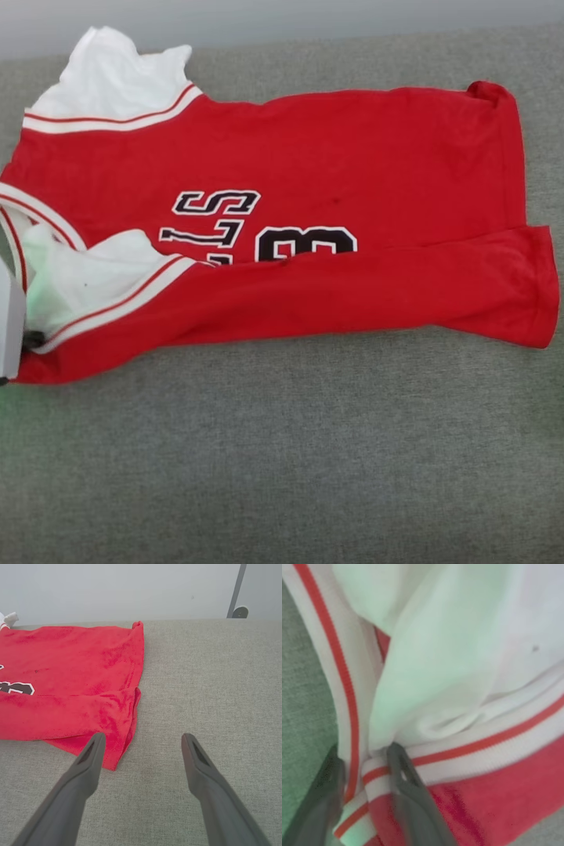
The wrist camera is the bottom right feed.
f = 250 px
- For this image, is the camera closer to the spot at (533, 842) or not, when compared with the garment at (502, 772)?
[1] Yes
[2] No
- 2
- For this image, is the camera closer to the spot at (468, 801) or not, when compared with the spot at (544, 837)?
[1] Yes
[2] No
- 1
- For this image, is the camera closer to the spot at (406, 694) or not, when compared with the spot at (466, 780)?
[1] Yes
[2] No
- 1
